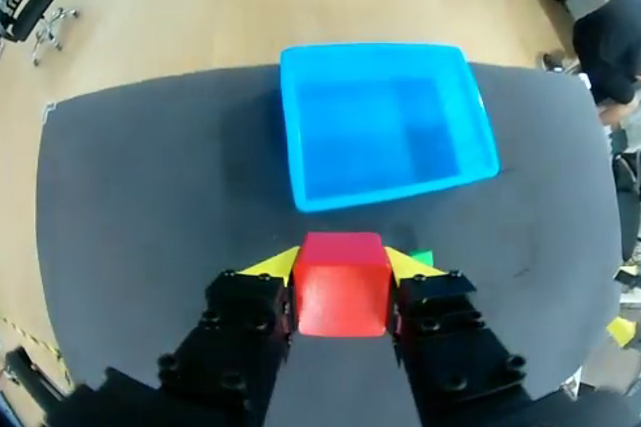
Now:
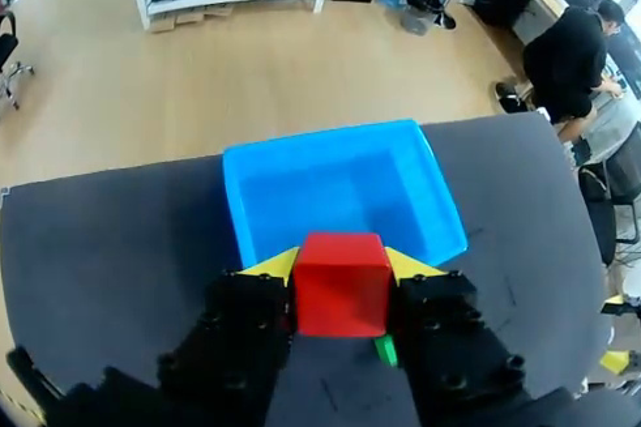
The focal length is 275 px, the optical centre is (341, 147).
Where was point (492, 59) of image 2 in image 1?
[542, 29]
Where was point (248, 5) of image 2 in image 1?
out of view
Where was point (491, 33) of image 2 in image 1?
[544, 3]
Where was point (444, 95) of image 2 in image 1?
[491, 56]
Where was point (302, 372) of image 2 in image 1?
hidden
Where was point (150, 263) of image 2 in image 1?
[196, 158]
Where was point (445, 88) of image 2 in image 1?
[493, 48]
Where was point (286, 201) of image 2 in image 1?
[334, 108]
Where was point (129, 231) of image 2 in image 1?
[179, 129]
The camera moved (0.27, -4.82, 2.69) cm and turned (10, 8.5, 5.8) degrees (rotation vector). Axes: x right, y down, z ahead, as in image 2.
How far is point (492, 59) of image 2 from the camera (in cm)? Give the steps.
Same point in image 1: (542, 29)
Lens distortion: too large to triangulate
Depth: about 194.9 cm
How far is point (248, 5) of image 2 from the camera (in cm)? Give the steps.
Same point in image 1: out of view, so can't triangulate
Depth: about 149.9 cm
